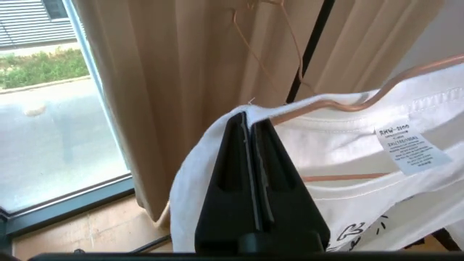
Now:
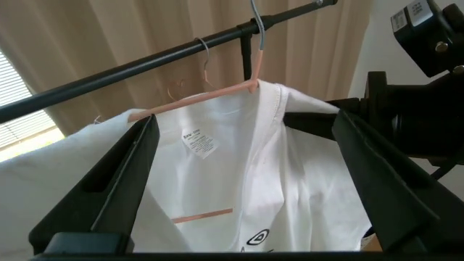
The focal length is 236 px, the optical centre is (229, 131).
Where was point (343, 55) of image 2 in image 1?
[389, 47]
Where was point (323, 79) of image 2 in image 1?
[360, 67]
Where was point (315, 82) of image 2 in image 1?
[351, 67]
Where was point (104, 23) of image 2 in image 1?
out of view
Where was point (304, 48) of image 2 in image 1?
[357, 26]
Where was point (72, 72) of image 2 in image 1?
out of view
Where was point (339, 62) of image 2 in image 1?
[382, 54]
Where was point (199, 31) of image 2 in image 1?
out of view
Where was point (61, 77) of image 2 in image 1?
out of view
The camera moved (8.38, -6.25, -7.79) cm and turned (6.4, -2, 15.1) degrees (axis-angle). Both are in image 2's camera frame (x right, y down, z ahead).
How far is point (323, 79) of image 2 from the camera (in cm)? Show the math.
Match in image 1: (360, 67)
Lens distortion: small
Without the rotation = (360, 67) rotated by (-6.4, 2, -15.1) degrees = (349, 61)
Shift in x = 349 - 323 = 26 px
Pixels from centre = 349 - 229 = 120 px
Depth = (focal length · move right - pixels from centre · move ahead) / shift = (236 · 8.38 - 120 · (-7.79)) / 26 = (1977.68 - (-934.8)) / 26 = 2912.48 / 26 = 112.0 cm
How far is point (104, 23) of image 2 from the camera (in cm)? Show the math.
Match in image 1: out of view, so can't triangulate
Depth by eye ≈ 48.8 cm
